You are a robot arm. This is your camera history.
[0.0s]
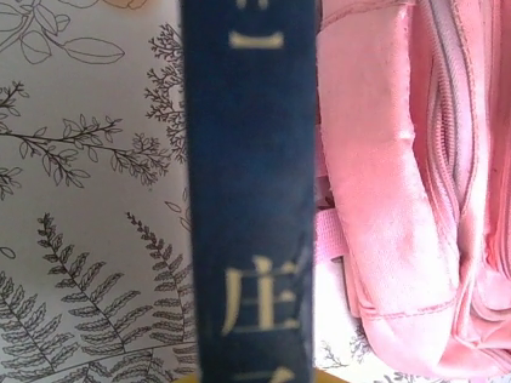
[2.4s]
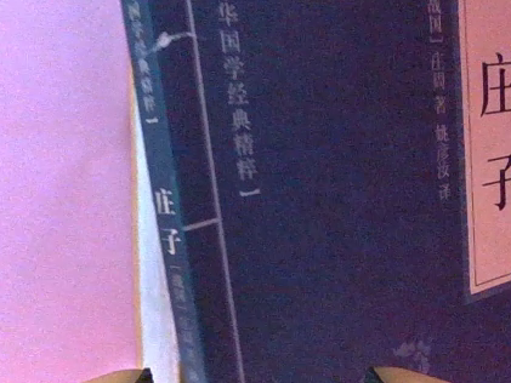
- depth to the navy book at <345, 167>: 11.3 centimeters
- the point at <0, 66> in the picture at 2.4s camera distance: 12.3 centimeters
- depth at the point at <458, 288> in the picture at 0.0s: 21.9 centimeters
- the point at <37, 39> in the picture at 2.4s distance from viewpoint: 12.8 centimeters
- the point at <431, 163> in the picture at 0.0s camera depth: 19.1 centimeters
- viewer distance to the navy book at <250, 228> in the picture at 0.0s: 4.6 centimeters
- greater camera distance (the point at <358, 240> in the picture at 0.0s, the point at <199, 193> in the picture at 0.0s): The point at <358, 240> in the picture at 0.0s
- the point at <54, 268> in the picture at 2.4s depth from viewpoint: 12.9 centimeters
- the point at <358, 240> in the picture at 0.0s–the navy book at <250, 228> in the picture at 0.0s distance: 17.6 centimeters
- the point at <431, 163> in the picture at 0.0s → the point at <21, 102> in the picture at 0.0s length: 15.0 centimeters
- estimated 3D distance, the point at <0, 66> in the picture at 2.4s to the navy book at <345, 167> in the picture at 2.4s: 9.2 centimeters
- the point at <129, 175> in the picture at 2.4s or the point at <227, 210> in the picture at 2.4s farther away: The point at <129, 175> in the picture at 2.4s
